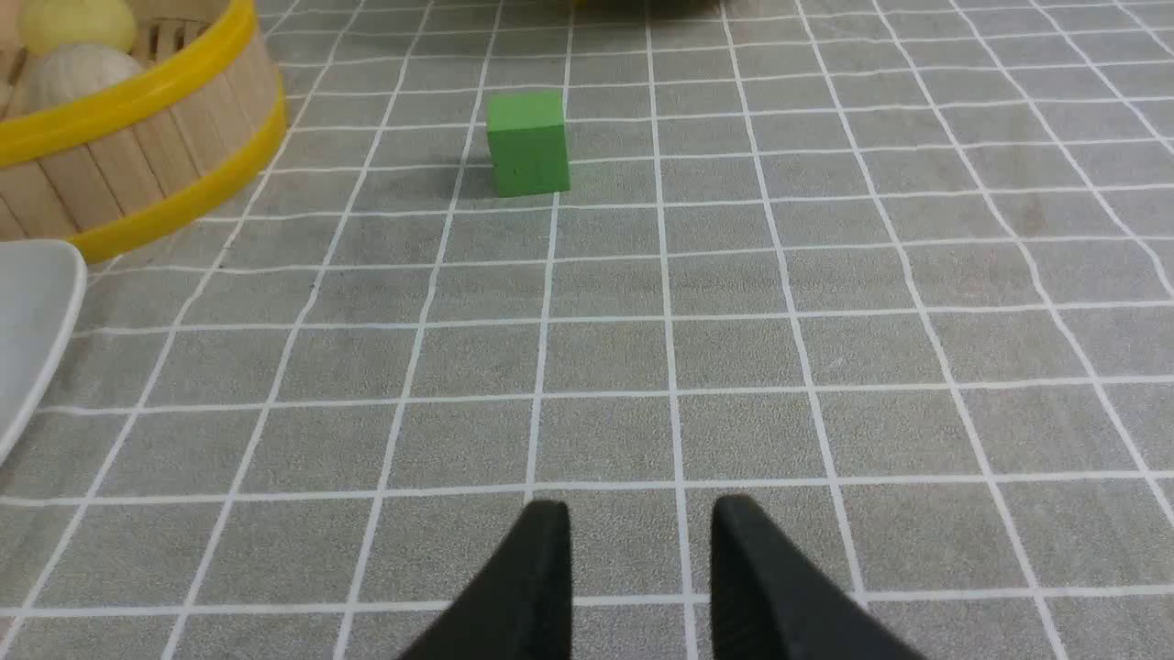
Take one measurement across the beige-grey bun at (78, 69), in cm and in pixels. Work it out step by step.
True size ≈ 4.7 cm
Edge pixels: (27, 88), (126, 53)
Size in pixels = √((126 - 27)² + (88 - 53)²) = 105 px
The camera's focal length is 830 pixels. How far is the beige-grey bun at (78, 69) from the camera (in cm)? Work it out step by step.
Distance = focal length × true size / size in pixels = 830 × 4.7 / 105 = 37.2 cm
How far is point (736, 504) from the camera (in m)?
0.111
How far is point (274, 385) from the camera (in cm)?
31.0
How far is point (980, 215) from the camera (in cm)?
36.6
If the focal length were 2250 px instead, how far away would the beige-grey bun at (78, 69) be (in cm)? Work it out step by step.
Distance = focal length × true size / size in pixels = 2250 × 4.7 / 105 = 100.7 cm
